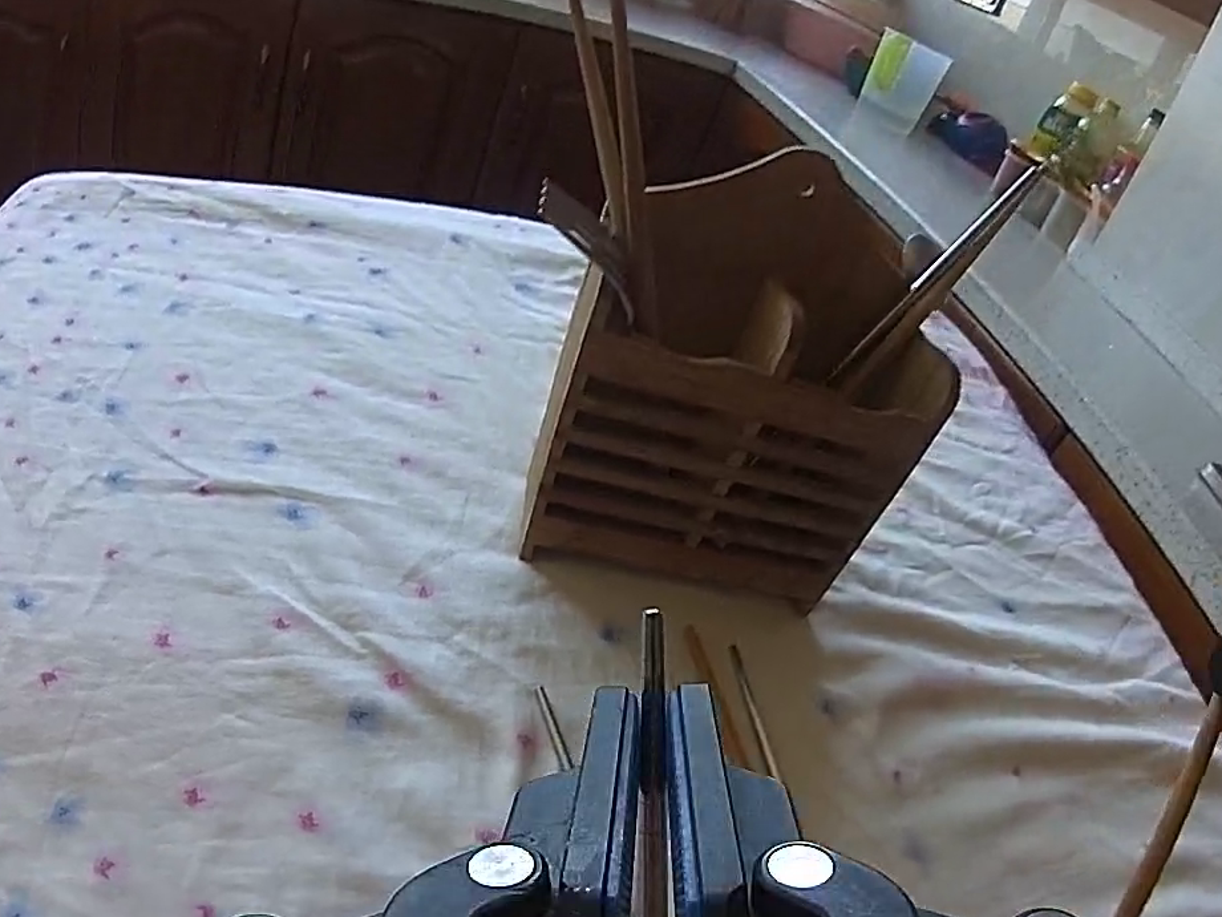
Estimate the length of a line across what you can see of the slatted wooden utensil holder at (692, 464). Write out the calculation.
Physical size ≈ 18.8 cm
Opposite edges: (716, 585), (796, 150)
Size in pixels = √((796 − 716)² + (585 − 150)²) = 442 px
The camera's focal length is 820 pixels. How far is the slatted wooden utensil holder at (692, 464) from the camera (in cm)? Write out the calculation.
Depth = focal length × physical size ÷ size in pixels = 820 × 18.8 ÷ 442 = 34.9 cm
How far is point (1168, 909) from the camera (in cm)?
30.2
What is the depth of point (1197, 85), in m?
0.749
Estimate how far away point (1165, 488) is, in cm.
52.4
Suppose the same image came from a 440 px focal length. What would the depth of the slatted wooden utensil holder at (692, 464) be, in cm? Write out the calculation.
Depth = focal length × physical size ÷ size in pixels = 440 × 18.8 ÷ 442 = 18.7 cm
